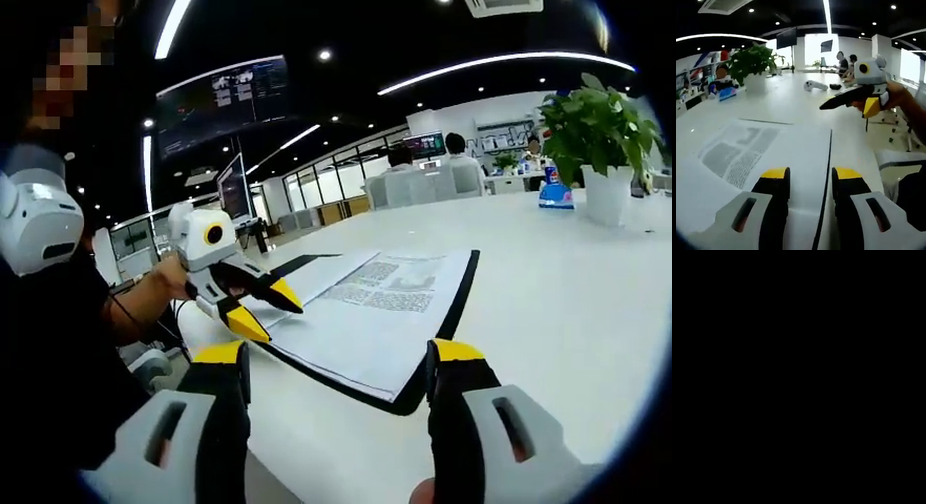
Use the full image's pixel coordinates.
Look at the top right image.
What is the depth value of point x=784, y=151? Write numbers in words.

nineteen centimetres

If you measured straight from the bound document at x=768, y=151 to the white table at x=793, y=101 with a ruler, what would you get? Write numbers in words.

twenty-eight centimetres

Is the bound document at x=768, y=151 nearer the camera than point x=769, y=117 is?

yep

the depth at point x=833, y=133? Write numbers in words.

twenty-four centimetres

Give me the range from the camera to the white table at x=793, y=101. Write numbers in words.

forty-three centimetres

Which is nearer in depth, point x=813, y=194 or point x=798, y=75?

point x=813, y=194

